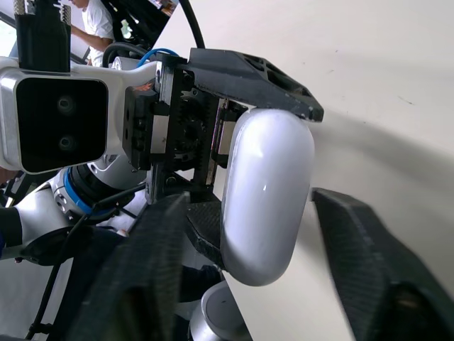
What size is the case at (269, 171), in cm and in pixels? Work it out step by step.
True size ≈ 5.1 cm
Edge pixels: (251, 286), (279, 109)
Apparent size = √((279 − 251)² + (286 − 109)²) = 179 px
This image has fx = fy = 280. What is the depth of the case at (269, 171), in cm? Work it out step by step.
Depth = focal length × true size ÷ apparent size = 280 × 5.1 ÷ 179 = 8.0 cm
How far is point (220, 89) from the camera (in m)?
0.105
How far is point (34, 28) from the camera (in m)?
0.119
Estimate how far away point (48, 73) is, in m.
0.123
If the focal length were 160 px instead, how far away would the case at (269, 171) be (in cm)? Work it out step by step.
Depth = focal length × true size ÷ apparent size = 160 × 5.1 ÷ 179 = 4.6 cm
